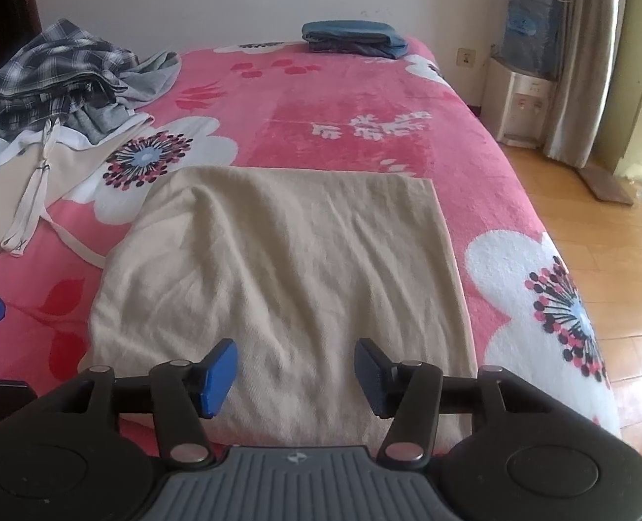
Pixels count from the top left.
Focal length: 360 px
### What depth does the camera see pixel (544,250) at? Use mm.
317 millimetres.

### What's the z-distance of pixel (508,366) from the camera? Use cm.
22.9 centimetres.

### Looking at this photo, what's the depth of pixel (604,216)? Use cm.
119.4 centimetres.

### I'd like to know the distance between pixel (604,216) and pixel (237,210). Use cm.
155.2 centimetres.

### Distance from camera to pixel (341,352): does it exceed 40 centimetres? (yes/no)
No.

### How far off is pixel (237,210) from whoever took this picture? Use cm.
28.9 centimetres.

